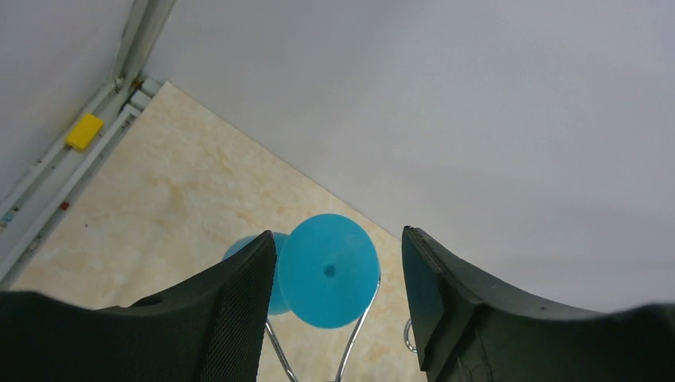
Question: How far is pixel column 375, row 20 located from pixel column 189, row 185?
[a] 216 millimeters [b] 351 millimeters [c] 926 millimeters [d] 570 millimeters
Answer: b

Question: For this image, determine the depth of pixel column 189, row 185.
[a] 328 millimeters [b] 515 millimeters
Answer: b

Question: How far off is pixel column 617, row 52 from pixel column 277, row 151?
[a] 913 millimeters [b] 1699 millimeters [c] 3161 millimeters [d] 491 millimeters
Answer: d

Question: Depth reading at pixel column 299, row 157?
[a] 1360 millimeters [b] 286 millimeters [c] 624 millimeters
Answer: c

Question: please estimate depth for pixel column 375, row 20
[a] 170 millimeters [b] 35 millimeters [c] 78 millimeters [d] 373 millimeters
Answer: d

